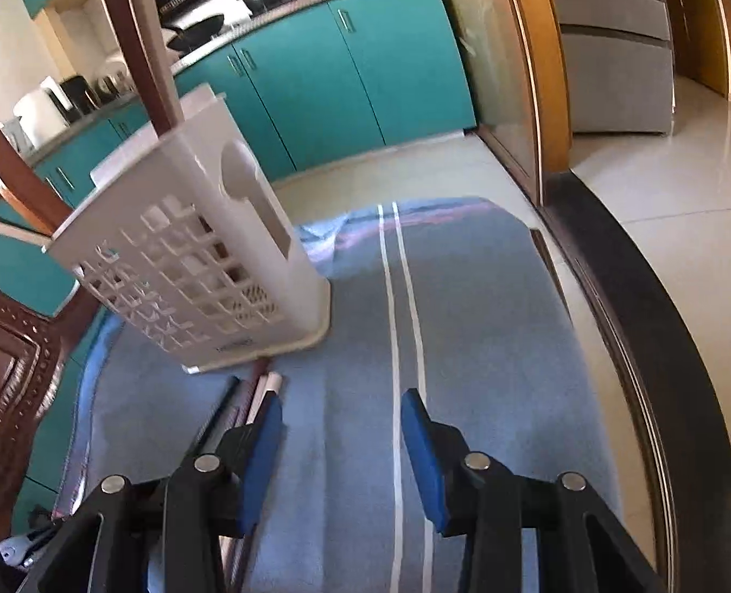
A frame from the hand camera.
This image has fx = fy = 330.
Between the basket seen at (191,250) and the spot at (149,465), the one closer to the camera is the basket seen at (191,250).
The straight-line distance between the blue cloth seen at (484,342) and the basket seen at (191,250) is 6 in.
Depth-wise, of the blue cloth seen at (484,342) and the spot at (88,443), the nearer is the blue cloth seen at (484,342).
Comparing the spot at (595,415) and the spot at (299,134), the more distant object is the spot at (299,134).
The distance from the camera to the spot at (498,219) comes out to 9 in.
The distance separating the spot at (315,44) and the spot at (88,443) is roughly 56 in.
Looking through the camera, the spot at (368,202) is about 46 in away.
The spot at (315,44) sits 41 in from the camera.
